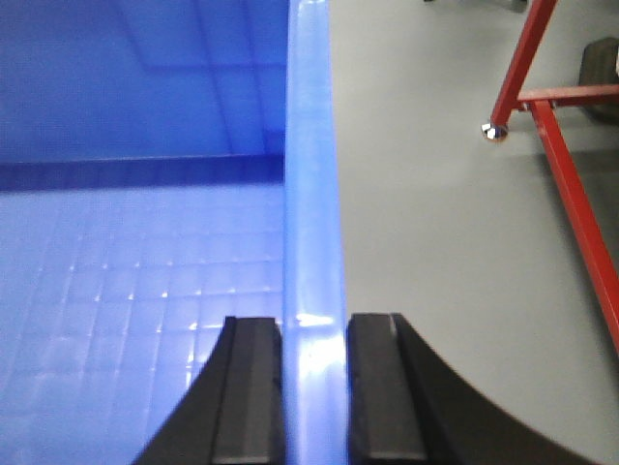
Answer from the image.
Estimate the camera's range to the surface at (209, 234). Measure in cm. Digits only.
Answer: 32.2
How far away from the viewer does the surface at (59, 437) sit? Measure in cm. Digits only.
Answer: 24.5
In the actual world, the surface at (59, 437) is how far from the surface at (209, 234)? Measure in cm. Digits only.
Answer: 14.0
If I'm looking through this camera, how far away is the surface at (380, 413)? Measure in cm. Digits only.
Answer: 8.3
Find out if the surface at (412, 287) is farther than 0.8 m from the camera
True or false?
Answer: True
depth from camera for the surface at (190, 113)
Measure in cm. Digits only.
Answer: 28.7
